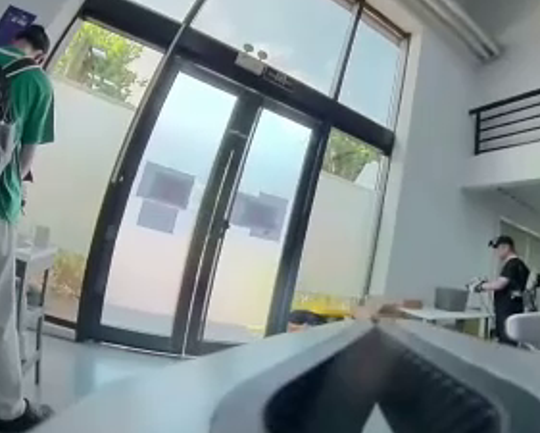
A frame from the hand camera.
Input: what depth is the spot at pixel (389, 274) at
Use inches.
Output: Close to 106.7 in.
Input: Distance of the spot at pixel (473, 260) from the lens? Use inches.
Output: 123.2 in.
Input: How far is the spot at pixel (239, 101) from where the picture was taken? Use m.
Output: 2.541 m.
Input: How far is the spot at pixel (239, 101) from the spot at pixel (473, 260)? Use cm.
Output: Approximately 337.9 cm.
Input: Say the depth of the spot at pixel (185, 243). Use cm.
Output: Depth: 242.0 cm.
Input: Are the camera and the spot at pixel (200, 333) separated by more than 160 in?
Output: no
